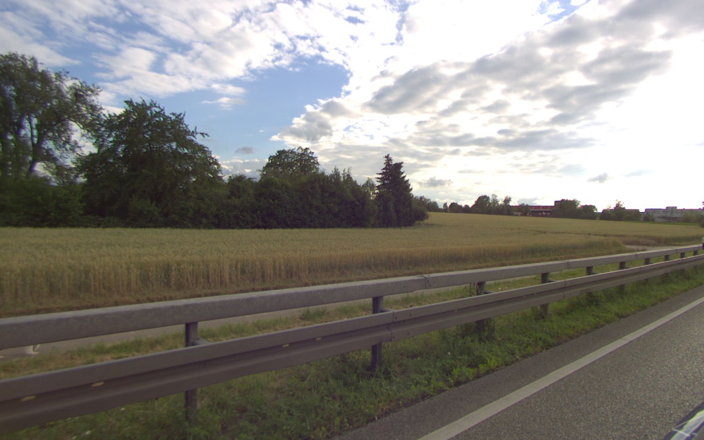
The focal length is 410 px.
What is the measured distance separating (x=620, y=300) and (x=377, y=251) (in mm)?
10665

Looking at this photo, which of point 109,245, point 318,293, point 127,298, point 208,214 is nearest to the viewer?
point 127,298

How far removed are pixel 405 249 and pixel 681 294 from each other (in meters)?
11.3

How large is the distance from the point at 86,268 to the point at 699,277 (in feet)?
58.1

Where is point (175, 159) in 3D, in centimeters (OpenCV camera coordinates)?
(-1454, -475, 3410)

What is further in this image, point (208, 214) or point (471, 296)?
point (208, 214)

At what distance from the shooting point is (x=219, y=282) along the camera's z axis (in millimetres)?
13135

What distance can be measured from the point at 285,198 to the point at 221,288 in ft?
91.7

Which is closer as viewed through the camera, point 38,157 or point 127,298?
point 127,298

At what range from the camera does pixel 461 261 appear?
2108cm

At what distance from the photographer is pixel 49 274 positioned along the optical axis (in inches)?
426

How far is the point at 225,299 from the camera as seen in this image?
12217 mm

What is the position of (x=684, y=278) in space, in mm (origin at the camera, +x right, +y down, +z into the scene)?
(9587, 1632, 11885)

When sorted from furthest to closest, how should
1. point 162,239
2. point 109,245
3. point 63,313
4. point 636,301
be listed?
point 162,239 → point 109,245 → point 63,313 → point 636,301

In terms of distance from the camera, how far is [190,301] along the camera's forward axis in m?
11.6

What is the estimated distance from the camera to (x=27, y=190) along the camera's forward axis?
92.5 feet

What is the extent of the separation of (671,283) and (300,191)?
3483cm

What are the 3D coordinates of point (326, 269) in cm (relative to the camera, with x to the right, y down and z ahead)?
(-99, 187, 1608)

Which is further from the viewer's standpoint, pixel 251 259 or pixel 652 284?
pixel 251 259

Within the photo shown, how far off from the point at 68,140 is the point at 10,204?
1669 cm

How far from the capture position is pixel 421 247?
20.1m

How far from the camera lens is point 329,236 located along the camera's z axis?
2579cm

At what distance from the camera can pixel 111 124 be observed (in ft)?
112
